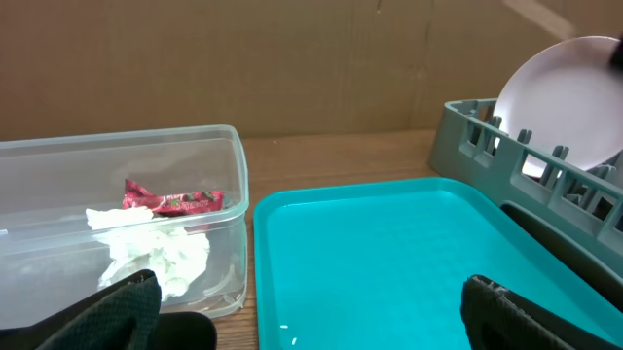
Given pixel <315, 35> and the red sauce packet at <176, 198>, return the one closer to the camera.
The red sauce packet at <176, 198>
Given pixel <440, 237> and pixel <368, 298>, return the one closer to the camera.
Pixel <368, 298>
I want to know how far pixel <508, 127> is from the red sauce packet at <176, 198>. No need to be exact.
477 mm
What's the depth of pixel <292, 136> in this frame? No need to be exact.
617 mm
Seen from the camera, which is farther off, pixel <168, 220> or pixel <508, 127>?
Pixel <508, 127>
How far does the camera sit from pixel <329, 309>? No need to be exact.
281 mm
